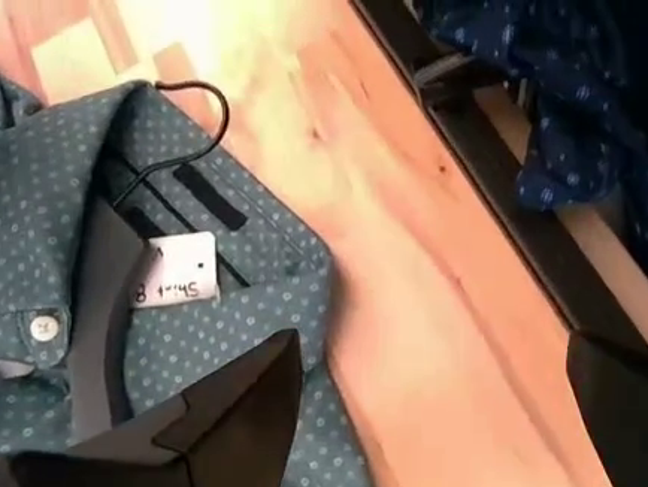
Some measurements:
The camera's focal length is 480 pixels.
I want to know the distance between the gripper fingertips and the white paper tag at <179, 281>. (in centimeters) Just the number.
17.9
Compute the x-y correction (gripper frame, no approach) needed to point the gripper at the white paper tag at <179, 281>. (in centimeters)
left 11.9 / down 3.6
